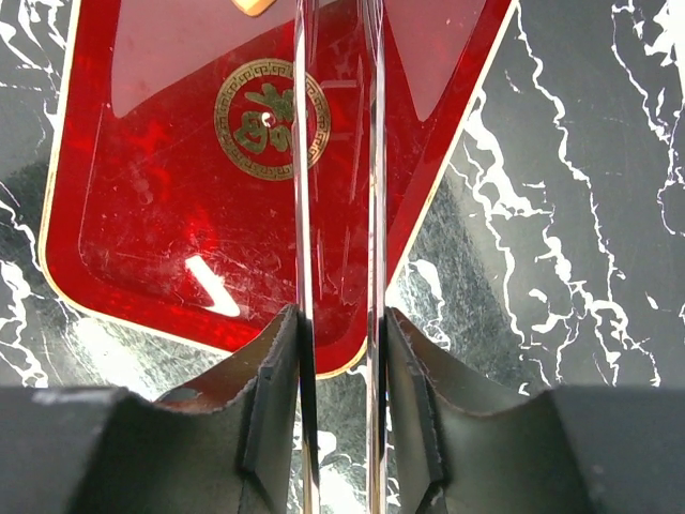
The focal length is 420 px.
Q1. Estimate the distance that separates the red tray seen at x=161, y=235 and pixel x=432, y=58.
A1. 16.0 cm

Q2. How much further from the lens than the red tray seen at x=161, y=235 is pixel x=344, y=474?
A2. 6.0 cm

Q3. Can you tell how far pixel x=41, y=169 is from the camera?
A3. 20.6 cm

